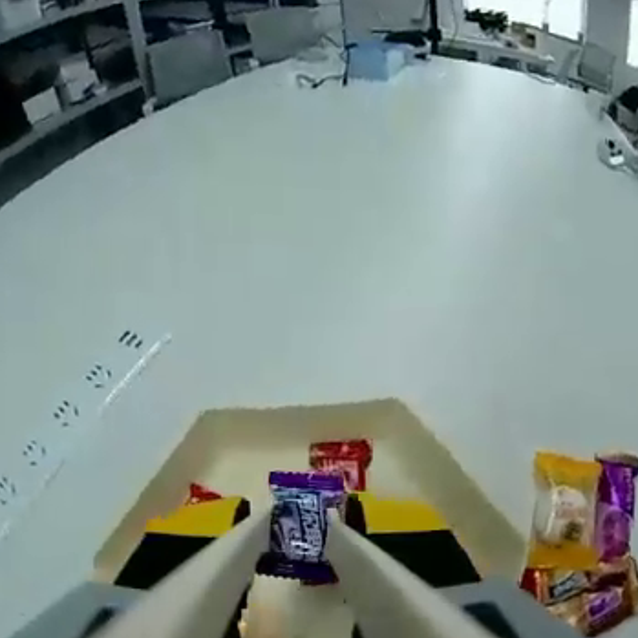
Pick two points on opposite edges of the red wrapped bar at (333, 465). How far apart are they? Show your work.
True span ≈ 3.3 cm
Opposite edges: (309, 465), (368, 465)
Apparent span = 368 − 309 = 59 px
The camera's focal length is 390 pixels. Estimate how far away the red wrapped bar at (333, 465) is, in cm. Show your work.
Distance = focal length × true span ÷ apparent span = 390 × 3.3 ÷ 59 = 21.8 cm
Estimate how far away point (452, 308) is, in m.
0.292
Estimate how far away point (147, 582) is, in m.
0.062
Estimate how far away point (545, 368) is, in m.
0.242
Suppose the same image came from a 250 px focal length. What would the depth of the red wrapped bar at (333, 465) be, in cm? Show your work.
Distance = focal length × true span ÷ apparent span = 250 × 3.3 ÷ 59 = 14.0 cm
